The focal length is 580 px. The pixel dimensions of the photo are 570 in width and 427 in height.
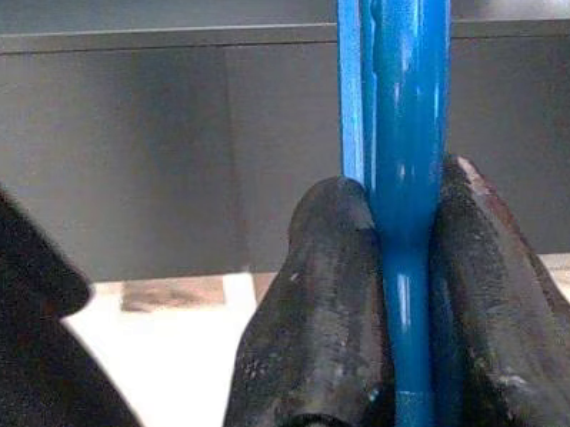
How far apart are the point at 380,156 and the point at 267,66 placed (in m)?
0.42

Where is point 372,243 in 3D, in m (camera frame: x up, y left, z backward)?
(-0.004, -0.011, -0.074)

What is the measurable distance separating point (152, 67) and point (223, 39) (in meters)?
0.06

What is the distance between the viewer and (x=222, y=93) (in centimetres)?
49.4

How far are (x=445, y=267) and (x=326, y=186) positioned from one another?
2.5cm

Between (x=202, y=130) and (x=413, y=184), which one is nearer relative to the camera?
(x=413, y=184)

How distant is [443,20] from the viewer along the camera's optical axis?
0.07 m

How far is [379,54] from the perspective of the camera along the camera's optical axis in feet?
0.23

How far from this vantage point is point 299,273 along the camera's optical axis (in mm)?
68

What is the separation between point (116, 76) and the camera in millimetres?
475

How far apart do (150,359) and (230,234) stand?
399mm

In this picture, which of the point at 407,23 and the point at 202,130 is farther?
the point at 202,130

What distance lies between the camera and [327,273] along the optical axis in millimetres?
66

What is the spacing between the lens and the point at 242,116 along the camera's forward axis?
51.3 centimetres

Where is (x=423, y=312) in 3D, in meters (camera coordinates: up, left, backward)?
(-0.013, -0.018, -0.073)

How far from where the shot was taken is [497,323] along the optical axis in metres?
0.06

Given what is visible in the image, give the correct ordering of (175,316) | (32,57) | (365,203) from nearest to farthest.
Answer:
(365,203), (32,57), (175,316)

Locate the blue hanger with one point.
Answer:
(399, 186)
